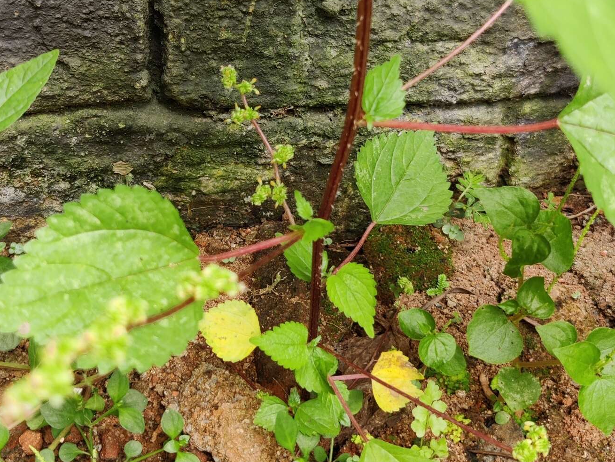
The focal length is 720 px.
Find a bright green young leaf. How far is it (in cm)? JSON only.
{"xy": [102, 272], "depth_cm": 25.8}
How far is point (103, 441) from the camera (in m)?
0.361
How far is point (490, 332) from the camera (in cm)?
35.4
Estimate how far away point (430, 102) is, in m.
0.418
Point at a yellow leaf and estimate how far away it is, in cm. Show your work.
Position in the image: (230, 329)
Endpoints: (230, 300), (232, 362)
Size in the image = sqrt((232 - 230)**2 + (362 - 300)**2) = 62 px
Actual size ~ 3.2 cm
Distance = focal length * actual size / size in the image = 720 * 3.2 / 62 = 37.2 cm
